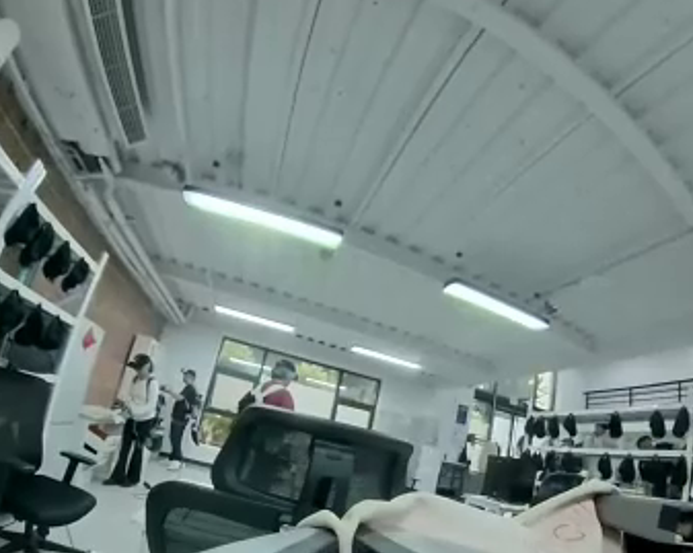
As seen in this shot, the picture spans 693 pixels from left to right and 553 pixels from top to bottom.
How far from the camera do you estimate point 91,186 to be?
2.276 meters

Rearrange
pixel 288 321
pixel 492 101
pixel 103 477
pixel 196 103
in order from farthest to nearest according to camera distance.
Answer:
pixel 288 321 > pixel 103 477 > pixel 196 103 > pixel 492 101

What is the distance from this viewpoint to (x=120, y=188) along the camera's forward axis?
2.879m

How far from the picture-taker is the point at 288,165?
242.5 centimetres

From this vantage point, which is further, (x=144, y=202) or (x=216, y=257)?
(x=216, y=257)

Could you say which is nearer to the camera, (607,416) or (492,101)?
(492,101)

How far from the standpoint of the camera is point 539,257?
8.642ft

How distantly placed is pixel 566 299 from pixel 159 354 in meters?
5.699

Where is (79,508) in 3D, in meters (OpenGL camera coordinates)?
(-1.389, -1.063, -0.974)

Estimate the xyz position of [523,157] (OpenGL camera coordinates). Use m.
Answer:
(1.108, 0.813, -1.890)

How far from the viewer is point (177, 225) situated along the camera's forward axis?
11.078 ft

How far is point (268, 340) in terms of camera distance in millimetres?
4980

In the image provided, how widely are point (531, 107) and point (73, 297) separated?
10.509 feet

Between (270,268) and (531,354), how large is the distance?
4111 millimetres

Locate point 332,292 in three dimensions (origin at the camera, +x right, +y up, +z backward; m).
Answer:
(-0.194, -0.216, -4.228)

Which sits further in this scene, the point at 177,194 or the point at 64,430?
the point at 177,194

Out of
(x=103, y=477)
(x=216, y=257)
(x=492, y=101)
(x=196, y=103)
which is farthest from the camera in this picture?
(x=216, y=257)

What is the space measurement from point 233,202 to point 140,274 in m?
2.409

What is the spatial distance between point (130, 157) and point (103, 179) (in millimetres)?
338

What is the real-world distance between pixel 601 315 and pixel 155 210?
5.072 metres

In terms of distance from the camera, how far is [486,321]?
3.908 metres

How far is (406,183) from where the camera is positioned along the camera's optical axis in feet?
7.731

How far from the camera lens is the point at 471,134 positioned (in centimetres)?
187.2
